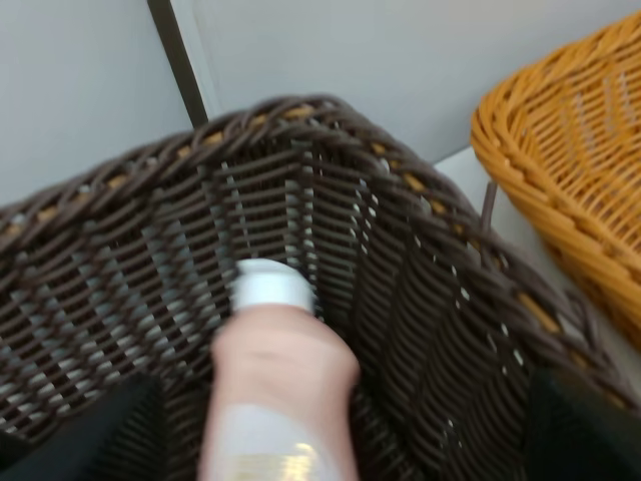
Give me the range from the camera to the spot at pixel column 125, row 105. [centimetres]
27.1 centimetres.

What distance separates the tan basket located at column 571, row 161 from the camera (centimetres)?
28.9 centimetres.

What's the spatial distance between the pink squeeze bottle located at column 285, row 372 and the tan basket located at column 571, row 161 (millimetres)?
170 millimetres.

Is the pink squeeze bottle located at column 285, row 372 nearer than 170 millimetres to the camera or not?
No.

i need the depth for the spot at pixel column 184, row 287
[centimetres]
24.9 centimetres.

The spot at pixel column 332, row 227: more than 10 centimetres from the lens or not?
Yes.

